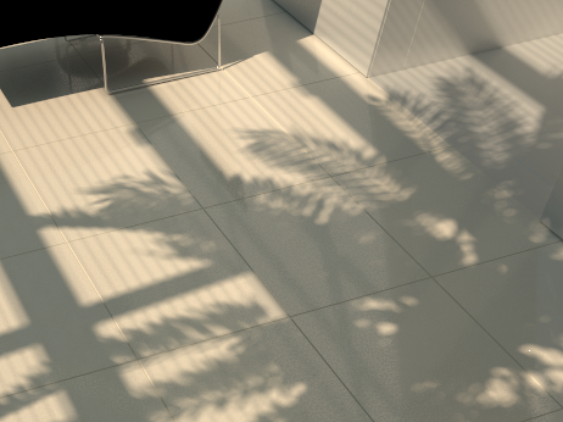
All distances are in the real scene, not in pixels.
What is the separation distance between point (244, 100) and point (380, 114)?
2.94 ft

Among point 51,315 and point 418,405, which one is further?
point 51,315

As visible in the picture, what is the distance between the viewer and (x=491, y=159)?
684cm

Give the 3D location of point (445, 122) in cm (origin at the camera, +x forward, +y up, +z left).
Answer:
(722, 51, -102)

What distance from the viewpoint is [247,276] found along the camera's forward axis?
576cm

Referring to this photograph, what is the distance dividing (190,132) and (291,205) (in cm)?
107

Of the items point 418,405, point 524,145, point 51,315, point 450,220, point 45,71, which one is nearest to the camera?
point 418,405

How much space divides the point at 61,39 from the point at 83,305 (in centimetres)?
330

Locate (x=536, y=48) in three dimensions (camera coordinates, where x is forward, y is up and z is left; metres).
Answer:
(8.15, 1.05, -1.74)

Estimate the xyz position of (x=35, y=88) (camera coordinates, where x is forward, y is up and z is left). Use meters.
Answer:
(7.62, 0.82, 1.68)

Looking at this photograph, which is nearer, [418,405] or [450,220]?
[418,405]

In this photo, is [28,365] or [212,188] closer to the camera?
[28,365]

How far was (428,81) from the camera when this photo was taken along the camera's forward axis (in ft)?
25.3

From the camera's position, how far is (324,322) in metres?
5.43

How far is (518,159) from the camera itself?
269 inches

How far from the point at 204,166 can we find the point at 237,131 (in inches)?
18.7

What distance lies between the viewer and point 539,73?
781 centimetres

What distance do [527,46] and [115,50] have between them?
9.45 feet

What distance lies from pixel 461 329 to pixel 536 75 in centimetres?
289

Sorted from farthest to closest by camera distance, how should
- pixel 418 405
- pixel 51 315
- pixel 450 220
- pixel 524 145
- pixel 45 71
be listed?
pixel 45 71
pixel 524 145
pixel 450 220
pixel 51 315
pixel 418 405

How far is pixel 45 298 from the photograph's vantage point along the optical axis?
5566 mm

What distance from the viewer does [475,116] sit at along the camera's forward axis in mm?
7293

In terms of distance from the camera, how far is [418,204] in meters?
6.39
